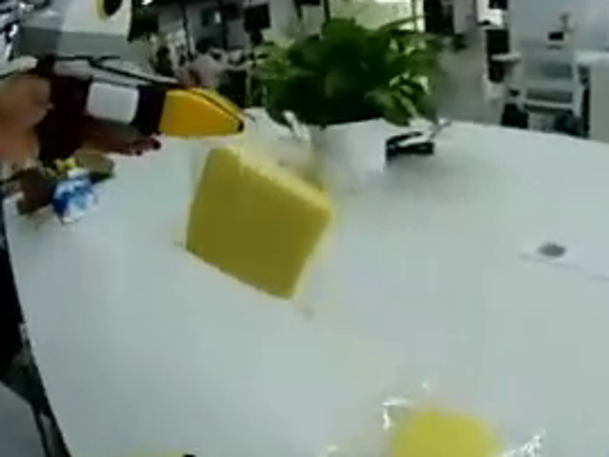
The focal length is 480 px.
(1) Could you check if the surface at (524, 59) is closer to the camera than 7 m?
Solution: Yes
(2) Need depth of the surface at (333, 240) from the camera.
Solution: Roughly 0.715 m
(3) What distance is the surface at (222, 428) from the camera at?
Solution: Roughly 0.403 m
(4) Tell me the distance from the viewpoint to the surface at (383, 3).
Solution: Roughly 5.481 m
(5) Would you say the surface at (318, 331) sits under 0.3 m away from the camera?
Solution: No
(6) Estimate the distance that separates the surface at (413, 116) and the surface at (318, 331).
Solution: Roughly 0.514 m
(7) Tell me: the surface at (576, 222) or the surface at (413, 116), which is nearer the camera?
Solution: The surface at (576, 222)
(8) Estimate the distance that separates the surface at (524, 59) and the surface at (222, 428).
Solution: Roughly 3.715 m
